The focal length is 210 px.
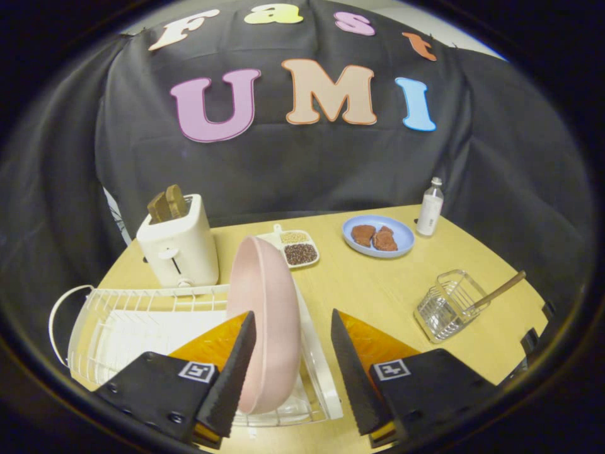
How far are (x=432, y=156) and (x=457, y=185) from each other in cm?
27.5

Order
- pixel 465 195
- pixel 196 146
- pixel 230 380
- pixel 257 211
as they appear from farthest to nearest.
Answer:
pixel 465 195 > pixel 257 211 > pixel 196 146 > pixel 230 380

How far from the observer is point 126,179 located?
0.513 meters

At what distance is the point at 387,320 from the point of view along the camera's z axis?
307 mm

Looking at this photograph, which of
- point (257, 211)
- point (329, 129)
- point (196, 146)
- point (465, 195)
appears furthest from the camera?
point (465, 195)

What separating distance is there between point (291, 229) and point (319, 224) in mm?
98

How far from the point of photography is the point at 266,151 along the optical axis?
0.644 meters

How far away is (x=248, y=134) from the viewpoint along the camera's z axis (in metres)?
0.596

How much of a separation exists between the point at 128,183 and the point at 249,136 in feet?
1.568

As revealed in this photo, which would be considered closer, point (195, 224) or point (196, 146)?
point (195, 224)

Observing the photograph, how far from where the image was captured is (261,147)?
63.2 centimetres

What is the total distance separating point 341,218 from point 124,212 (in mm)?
838

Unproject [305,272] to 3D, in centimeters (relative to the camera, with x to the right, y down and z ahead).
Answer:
(0.7, 11.7, 45.6)

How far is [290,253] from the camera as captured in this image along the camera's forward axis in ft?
1.604

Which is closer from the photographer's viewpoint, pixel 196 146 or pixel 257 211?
pixel 196 146

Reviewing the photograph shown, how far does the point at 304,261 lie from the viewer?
1.504 feet

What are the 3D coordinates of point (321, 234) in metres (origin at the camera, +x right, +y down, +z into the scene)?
(0.058, 0.027, 0.619)

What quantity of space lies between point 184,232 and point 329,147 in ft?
1.949

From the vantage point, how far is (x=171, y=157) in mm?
548

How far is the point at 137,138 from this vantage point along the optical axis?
45.8 cm

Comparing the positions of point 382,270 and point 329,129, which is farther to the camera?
point 329,129

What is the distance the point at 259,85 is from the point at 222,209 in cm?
52.5

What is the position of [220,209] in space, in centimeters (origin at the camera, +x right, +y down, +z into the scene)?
(-29.7, -7.8, 71.1)
